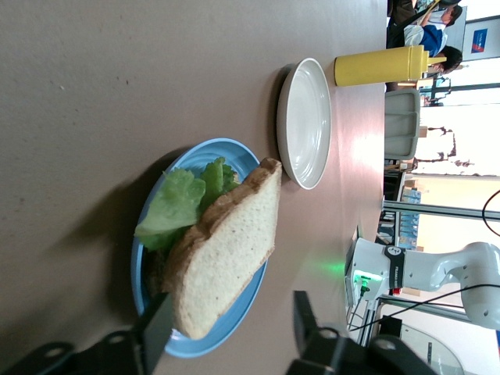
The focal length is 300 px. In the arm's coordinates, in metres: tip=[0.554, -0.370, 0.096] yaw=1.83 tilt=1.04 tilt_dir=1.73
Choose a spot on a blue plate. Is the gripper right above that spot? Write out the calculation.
Blue plate: at (240, 158)
Going straight down, the gripper lands at: (131, 272)
Gap right in the picture ≈ 0.145 m
Gap up in the picture ≈ 0.068 m
Picture right, in the arm's axes = (cos(yaw), sin(yaw)) = (cos(1.83), sin(1.83)) = (-0.256, 0.967)
Picture up, in the arm's axes = (-sin(yaw), cos(yaw)) = (-0.967, -0.256)
Move = gap right × picture right + gap up × picture up = 0.145 × (-0.256, 0.967) + 0.068 × (-0.967, -0.256) = (-0.103, 0.123) m
New position = tip + move = (0.554, -0.370) + (-0.103, 0.123) = (0.451, -0.247) m
Length of the move = √((-0.103)² + 0.123²) = 0.160 m
Lined up (within 0.02 m)? 0.160 ≥ 0.02, so no
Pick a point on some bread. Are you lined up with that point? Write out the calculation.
Bread: at (214, 262)
Going straight down, the gripper lands at: (131, 272)
Gap right in the picture ≈ 0.041 m
Gap up in the picture ≈ -0.001 m
Picture right, in the arm's axes = (cos(yaw), sin(yaw)) = (cos(1.83), sin(1.83)) = (-0.256, 0.967)
Picture up, in the arm's axes = (-sin(yaw), cos(yaw)) = (-0.967, -0.256)
Move = gap right × picture right + gap up × picture up = 0.041 × (-0.256, 0.967) + (-0.001) × (-0.967, -0.256) = (-0.010, 0.040) m
New position = tip + move = (0.554, -0.370) + (-0.010, 0.040) = (0.544, -0.330) m
Length of the move = √((-0.010)² + 0.040²) = 0.041 m
Lined up (within 0.02 m)? 0.041 ≥ 0.02, so no
